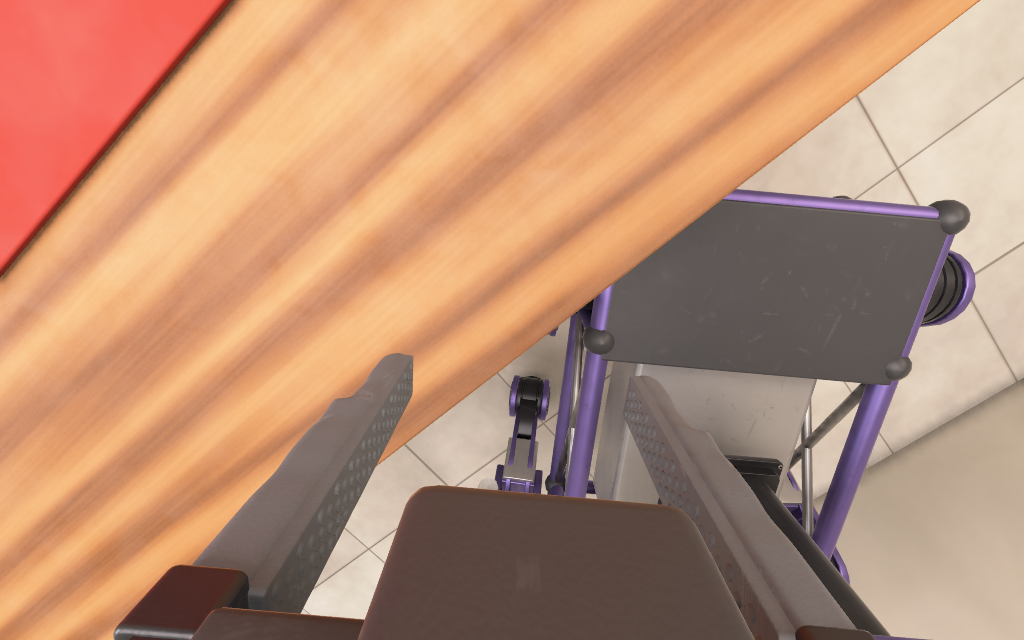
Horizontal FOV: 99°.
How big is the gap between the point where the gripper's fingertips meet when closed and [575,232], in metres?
0.119

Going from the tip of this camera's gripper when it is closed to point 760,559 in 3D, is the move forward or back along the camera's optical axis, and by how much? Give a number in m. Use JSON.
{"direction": "back", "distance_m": 0.084}

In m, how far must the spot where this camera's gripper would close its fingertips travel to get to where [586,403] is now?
0.314

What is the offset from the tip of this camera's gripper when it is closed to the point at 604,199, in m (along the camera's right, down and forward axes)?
(0.049, -0.092, 0.080)

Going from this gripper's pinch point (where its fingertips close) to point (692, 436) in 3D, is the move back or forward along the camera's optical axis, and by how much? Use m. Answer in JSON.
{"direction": "back", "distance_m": 0.043}

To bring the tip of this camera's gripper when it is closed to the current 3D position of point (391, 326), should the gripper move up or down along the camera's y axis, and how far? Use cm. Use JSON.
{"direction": "up", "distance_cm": 2.1}

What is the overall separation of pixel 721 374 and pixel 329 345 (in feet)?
1.333

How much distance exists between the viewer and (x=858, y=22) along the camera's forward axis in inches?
8.63

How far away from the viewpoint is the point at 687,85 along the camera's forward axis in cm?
22.9

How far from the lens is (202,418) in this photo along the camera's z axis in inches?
11.57

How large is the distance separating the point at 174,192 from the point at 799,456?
0.702 m

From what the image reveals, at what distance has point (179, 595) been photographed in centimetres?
6.4

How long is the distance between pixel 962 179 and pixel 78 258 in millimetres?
1412

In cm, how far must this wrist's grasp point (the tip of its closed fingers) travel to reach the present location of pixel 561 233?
11.7

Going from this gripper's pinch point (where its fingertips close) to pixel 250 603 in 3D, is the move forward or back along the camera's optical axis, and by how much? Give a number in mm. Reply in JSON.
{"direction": "back", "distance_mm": 98}

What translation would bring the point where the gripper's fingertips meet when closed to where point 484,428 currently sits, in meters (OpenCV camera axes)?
(-0.074, 0.255, 0.966)

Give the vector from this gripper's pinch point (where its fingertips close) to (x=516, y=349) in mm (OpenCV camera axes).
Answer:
(0, -6, 108)

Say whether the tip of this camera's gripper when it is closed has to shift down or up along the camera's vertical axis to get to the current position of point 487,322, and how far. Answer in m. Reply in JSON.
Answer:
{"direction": "up", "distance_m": 0.023}

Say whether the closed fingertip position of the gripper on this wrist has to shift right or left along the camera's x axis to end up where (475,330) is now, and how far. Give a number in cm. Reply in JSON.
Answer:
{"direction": "left", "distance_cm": 2.6}

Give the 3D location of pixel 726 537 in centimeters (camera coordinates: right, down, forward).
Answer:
(4.3, 4.4, 8.9)
